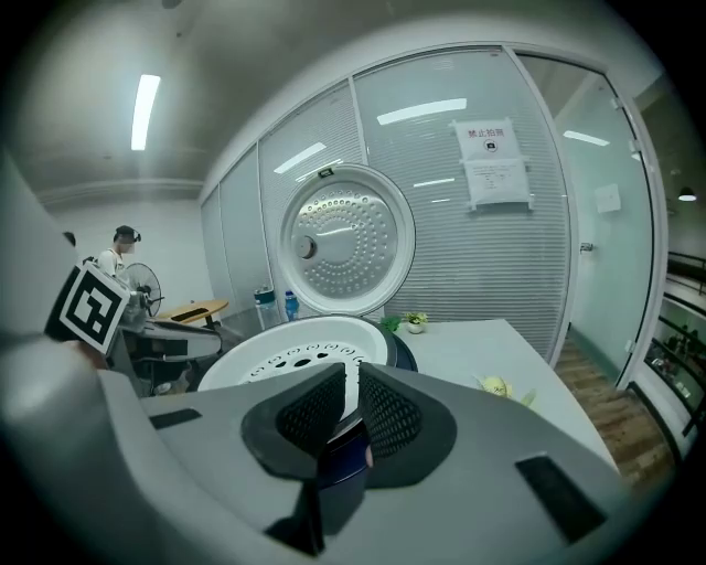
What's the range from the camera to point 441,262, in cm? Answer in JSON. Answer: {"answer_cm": 81.6}
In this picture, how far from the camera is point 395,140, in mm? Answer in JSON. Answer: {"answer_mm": 763}
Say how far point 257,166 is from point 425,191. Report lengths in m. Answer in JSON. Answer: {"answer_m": 1.600}
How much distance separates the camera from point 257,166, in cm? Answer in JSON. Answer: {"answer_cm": 134.9}
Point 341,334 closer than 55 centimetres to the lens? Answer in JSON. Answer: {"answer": true}
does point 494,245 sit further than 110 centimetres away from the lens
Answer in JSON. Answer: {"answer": false}
